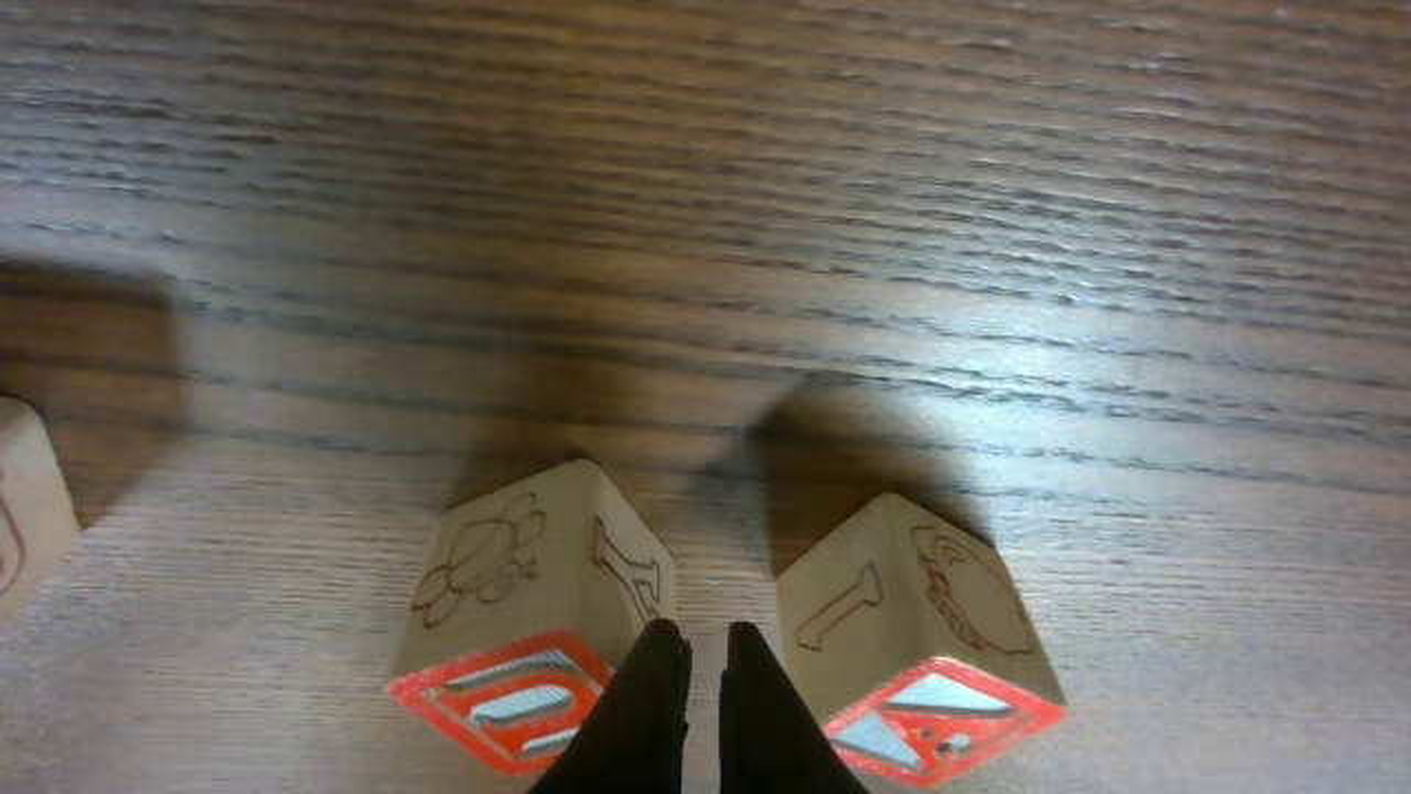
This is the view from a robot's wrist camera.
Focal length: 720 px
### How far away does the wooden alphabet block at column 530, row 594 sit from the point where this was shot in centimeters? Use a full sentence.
The z-distance from the camera to the wooden alphabet block at column 530, row 594 is 9.5 cm.

